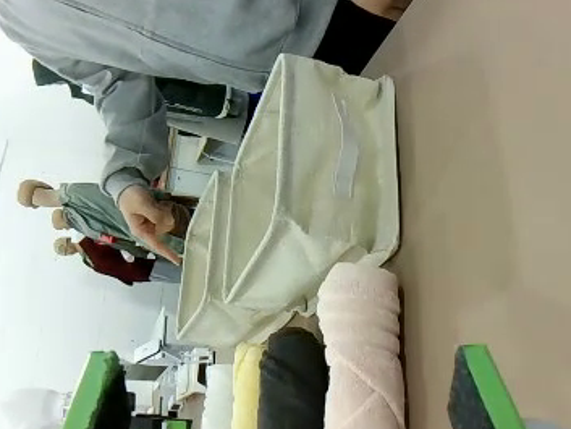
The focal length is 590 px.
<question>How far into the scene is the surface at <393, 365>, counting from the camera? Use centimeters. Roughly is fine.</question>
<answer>51 cm.</answer>
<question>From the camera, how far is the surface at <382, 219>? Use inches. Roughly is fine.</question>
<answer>22 in.</answer>
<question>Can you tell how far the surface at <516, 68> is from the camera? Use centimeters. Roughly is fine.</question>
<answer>43 cm.</answer>
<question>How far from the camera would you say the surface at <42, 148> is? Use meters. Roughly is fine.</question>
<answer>4.91 m.</answer>
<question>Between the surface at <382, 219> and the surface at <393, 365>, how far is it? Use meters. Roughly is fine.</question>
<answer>0.14 m.</answer>
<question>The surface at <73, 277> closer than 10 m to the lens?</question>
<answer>Yes.</answer>
